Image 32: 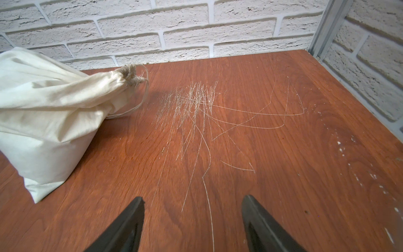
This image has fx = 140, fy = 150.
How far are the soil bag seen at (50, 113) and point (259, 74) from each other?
360 millimeters
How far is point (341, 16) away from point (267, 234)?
465 millimeters
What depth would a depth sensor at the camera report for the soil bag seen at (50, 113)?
149 millimeters
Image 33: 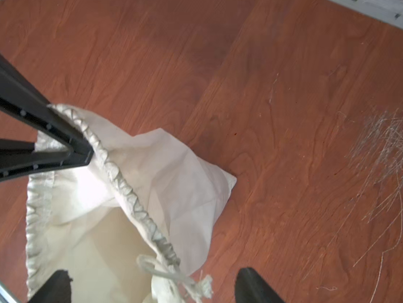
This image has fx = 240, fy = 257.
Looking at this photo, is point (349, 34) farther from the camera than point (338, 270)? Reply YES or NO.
YES
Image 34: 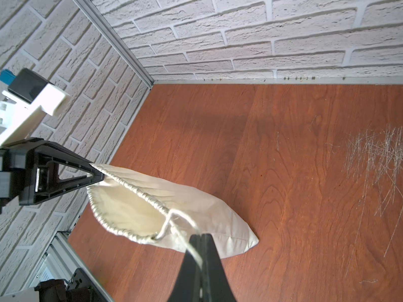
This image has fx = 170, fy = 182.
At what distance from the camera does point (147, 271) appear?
455 millimeters
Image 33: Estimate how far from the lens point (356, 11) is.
477 millimeters
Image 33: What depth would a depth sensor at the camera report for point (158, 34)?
461 millimeters
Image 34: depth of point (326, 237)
333 millimeters
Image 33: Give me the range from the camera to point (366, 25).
470 millimeters
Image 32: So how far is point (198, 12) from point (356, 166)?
411 millimeters
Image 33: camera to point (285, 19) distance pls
471 millimeters
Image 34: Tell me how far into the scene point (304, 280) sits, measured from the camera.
321 millimeters
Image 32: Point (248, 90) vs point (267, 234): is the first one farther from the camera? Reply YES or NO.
YES
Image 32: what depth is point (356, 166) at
171 millimeters
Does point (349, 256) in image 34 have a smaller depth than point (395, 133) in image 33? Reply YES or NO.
YES
